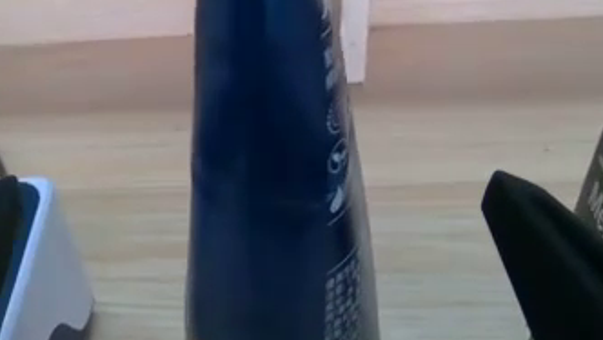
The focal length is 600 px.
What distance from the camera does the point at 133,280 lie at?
25.8 cm

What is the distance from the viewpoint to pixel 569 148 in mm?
337

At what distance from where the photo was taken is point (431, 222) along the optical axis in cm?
29.0

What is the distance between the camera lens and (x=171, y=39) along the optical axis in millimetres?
463

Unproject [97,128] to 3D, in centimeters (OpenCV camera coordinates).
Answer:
(-12.9, -2.7, 36.5)

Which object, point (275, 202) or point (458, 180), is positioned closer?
point (275, 202)

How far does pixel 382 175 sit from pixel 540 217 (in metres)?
0.21

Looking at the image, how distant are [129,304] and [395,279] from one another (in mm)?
115

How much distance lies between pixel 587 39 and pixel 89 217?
350mm

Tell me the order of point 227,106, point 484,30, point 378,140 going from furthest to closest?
point 484,30, point 378,140, point 227,106

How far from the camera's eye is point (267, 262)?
9.6 centimetres

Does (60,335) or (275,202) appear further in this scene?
(60,335)

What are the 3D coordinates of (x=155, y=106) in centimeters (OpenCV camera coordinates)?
(-9.6, -4.2, 38.3)

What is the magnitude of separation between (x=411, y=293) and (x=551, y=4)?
1.070ft

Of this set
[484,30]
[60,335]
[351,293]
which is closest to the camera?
[351,293]

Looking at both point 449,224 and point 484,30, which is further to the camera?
point 484,30

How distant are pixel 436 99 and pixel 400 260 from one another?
14.5 cm

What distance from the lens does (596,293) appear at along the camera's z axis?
3.68 inches

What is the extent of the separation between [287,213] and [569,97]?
33.3cm

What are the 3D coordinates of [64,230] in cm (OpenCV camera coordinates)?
(-8.7, 2.2, 20.8)

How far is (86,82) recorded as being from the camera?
41.3cm

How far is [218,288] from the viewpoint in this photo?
0.10m

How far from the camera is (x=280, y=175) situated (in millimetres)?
88
